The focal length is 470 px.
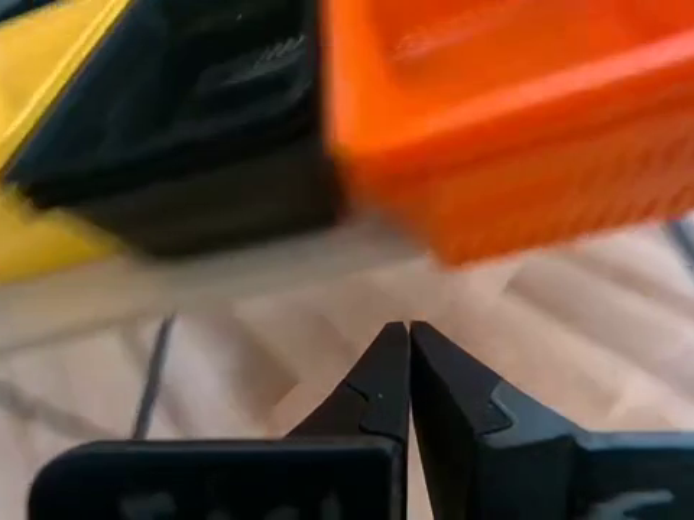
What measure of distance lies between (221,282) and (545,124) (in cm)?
14.6

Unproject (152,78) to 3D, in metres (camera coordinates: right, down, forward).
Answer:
(-0.100, -0.093, 0.244)

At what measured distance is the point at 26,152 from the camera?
169 millimetres

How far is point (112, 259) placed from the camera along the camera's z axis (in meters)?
0.232

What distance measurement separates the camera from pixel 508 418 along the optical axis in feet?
0.203

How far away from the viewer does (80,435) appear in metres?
0.369

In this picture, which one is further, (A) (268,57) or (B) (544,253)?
(B) (544,253)

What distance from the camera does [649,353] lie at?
0.263m

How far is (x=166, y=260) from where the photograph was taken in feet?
0.688

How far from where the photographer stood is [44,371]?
0.429 m

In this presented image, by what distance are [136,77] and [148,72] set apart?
1.1cm

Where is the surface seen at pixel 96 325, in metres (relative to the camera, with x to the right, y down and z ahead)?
(-0.113, 0.030, 0.216)

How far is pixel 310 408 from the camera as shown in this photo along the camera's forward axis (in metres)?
0.316

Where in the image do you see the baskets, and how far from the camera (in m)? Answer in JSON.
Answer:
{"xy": [529, 130], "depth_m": 0.092}

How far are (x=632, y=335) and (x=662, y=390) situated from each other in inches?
1.40

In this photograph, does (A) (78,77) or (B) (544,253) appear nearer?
(A) (78,77)

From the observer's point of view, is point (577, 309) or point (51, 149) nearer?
point (51, 149)

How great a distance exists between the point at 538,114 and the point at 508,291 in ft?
0.809
